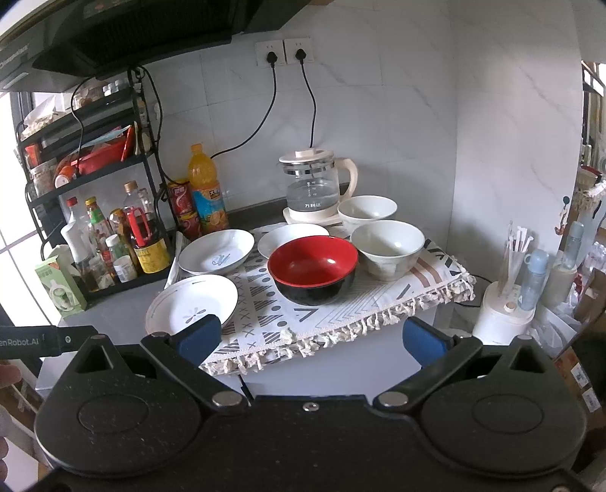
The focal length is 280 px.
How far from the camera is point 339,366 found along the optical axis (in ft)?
1.775

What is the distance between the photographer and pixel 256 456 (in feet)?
0.129

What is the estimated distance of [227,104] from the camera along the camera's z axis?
72.8 cm

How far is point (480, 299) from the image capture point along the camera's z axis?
111.4cm

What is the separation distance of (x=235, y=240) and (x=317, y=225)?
9.18 inches

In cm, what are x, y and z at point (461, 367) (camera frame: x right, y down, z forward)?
(4.3, 3.4, 6.7)

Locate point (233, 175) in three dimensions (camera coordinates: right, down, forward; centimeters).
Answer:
(-24.2, -23.0, 84.1)

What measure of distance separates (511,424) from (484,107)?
119.1 cm

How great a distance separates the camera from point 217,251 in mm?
750

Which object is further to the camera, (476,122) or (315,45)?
(476,122)

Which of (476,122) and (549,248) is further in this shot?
(476,122)

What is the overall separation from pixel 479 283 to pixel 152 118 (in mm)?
1443

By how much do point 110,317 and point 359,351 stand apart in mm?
595

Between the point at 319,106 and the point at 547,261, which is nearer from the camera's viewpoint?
the point at 547,261

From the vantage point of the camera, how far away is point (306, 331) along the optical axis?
484 mm

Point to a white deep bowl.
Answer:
[387,249]

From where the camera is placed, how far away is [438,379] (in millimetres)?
62

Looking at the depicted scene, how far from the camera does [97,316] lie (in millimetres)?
558
